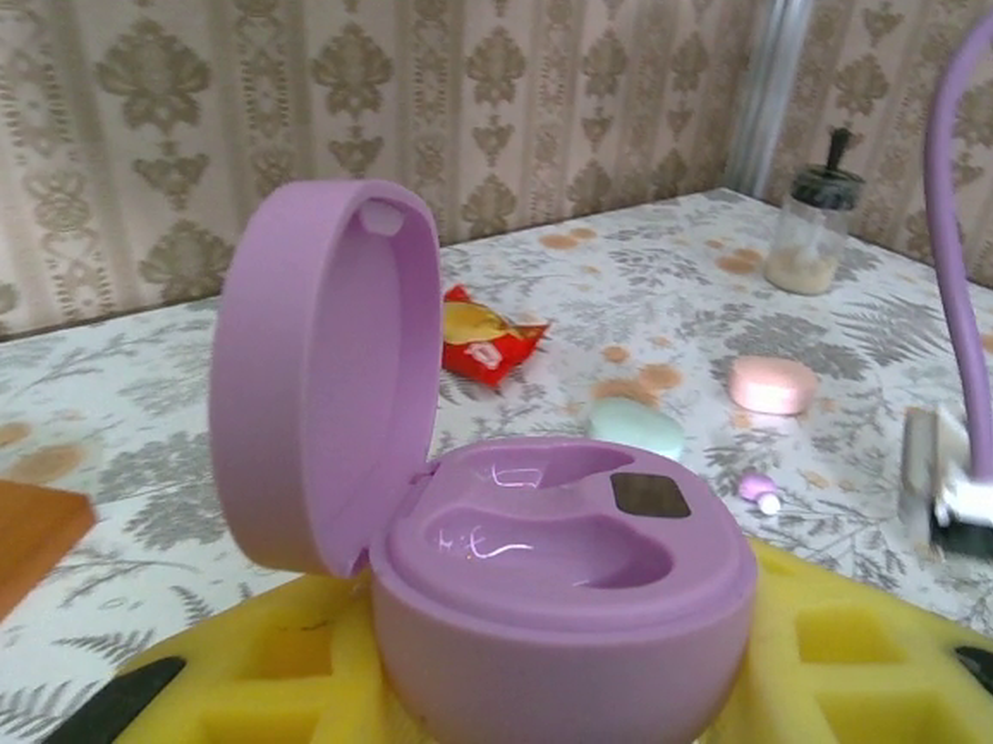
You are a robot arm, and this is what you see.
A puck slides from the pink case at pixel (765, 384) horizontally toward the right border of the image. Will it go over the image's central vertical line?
no

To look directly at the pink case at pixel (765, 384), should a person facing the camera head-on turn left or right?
left

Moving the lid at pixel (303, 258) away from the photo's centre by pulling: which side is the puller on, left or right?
left

